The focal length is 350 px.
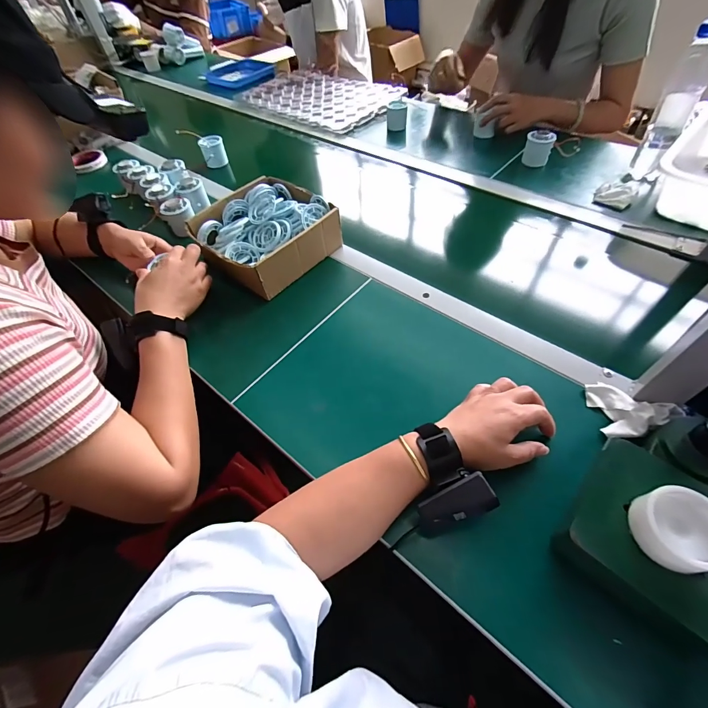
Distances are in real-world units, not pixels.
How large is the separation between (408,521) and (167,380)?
335 mm

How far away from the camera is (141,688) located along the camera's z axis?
16.9cm

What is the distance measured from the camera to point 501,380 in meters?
0.416

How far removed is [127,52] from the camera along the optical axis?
1546mm

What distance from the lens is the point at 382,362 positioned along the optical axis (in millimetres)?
610

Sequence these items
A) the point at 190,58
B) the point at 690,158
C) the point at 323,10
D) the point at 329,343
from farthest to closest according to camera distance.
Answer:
1. the point at 190,58
2. the point at 323,10
3. the point at 690,158
4. the point at 329,343

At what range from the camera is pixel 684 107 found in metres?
0.629

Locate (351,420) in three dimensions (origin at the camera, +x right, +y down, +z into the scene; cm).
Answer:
(-0.4, 11.6, 61.1)

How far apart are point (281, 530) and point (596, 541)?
27.6cm

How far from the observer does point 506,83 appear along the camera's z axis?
97.5 cm

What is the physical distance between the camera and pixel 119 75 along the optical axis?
60.82 inches

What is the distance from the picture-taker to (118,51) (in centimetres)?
152.7

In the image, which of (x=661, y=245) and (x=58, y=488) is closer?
(x=58, y=488)

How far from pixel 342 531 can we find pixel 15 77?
518mm

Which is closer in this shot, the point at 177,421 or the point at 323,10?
the point at 177,421

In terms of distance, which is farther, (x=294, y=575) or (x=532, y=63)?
(x=532, y=63)

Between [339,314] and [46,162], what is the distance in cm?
39.3

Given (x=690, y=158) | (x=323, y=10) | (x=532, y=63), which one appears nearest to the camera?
(x=690, y=158)

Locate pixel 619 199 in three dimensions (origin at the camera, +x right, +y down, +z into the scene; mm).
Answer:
(501, -291, 666)

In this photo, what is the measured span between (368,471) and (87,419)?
27.3 cm

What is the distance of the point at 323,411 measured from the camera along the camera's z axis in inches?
23.61

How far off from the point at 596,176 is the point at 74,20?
98.40 inches

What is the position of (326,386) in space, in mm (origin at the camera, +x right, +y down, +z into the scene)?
(-47, 55, 596)
